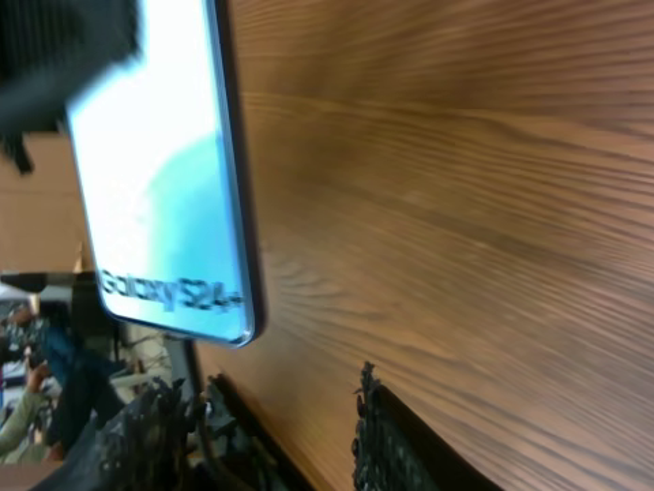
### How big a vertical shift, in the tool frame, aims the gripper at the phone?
5.2 centimetres up

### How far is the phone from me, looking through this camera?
roughly 12.0 centimetres

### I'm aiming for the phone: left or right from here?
left

